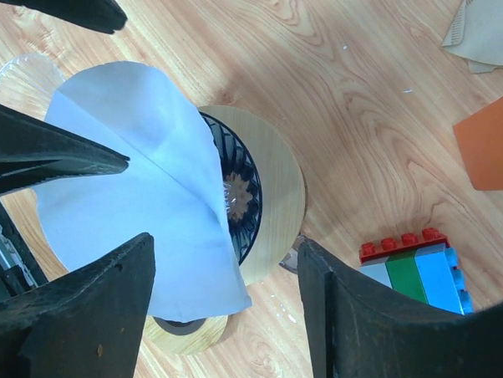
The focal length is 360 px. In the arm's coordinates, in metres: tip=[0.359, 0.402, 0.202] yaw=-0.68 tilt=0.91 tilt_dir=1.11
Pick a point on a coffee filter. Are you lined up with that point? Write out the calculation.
Coffee filter: at (140, 192)
Where the gripper would land if lowered vertically: (225, 242)
Error right in the picture ≈ -0.040 m
Error up in the picture ≈ 0.021 m
Picture right, in the arm's axes = (cos(yaw), sin(yaw)) = (cos(-0.68), sin(-0.68)) = (0.778, -0.629)
Picture up, in the arm's axes = (-sin(yaw), cos(yaw)) = (0.629, 0.778)
Move = error right × picture right + error up × picture up = -0.040 × (0.778, -0.629) + 0.021 × (0.629, 0.778) = (-0.018, 0.041) m
New position = tip + move = (0.359, 0.402) + (-0.018, 0.041) = (0.341, 0.443) m
Distance to move = √((-0.018)² + 0.041²) = 0.045 m
Lined up (within 0.02 m)? 0.045 ≥ 0.02, so no
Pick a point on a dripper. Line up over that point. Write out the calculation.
Dripper: at (248, 176)
Where the gripper would land if lowered vertically: (225, 242)
Error right in the picture ≈ 0.004 m
Error up in the picture ≈ 0.029 m
Picture right, in the arm's axes = (cos(yaw), sin(yaw)) = (cos(-0.68), sin(-0.68)) = (0.778, -0.629)
Picture up, in the arm's axes = (-sin(yaw), cos(yaw)) = (0.629, 0.778)
Move = error right × picture right + error up × picture up = 0.004 × (0.778, -0.629) + 0.029 × (0.629, 0.778) = (0.021, 0.020) m
New position = tip + move = (0.359, 0.402) + (0.021, 0.020) = (0.380, 0.422) m
Distance to move = √(0.021² + 0.020²) = 0.029 m
Already lined up (within 0.02 m)? 0.029 ≥ 0.02, so no
